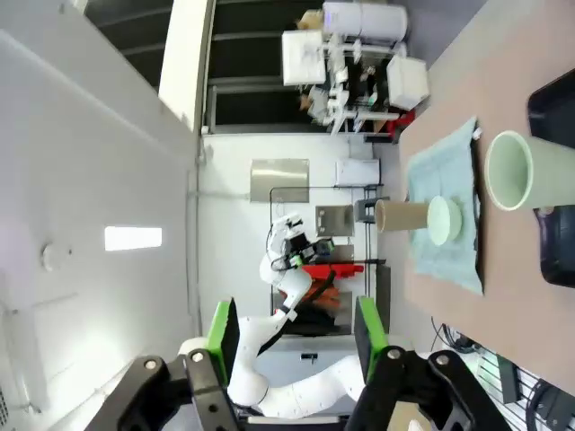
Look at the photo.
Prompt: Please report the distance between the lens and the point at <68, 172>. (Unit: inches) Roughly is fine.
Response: From where the picture was taken, the point at <68, 172> is about 70 in away.

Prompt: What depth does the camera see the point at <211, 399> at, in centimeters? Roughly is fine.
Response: The range from the camera to the point at <211, 399> is 8 cm.

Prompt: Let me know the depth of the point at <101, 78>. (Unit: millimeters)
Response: From where the picture was taken, the point at <101, 78> is about 2060 mm away.

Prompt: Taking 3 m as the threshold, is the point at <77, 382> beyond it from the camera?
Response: nope

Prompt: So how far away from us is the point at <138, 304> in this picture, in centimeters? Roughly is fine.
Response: Seen from the camera, the point at <138, 304> lies at a depth of 265 cm.

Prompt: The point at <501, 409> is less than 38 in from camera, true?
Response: yep

